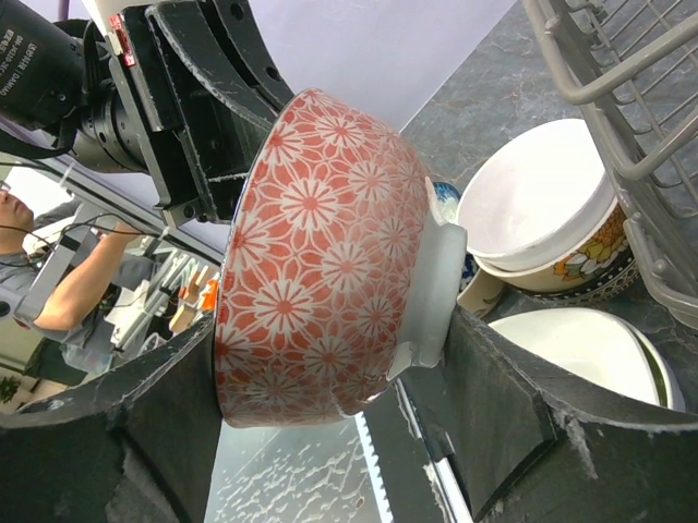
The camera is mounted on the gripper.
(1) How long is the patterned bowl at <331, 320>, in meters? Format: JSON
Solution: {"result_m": 0.089}
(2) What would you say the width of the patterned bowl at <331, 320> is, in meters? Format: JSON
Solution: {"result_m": 0.061}
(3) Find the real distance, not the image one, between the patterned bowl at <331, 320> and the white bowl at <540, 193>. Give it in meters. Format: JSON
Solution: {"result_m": 0.229}
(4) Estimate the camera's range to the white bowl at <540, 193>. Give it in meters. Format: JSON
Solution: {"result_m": 0.295}
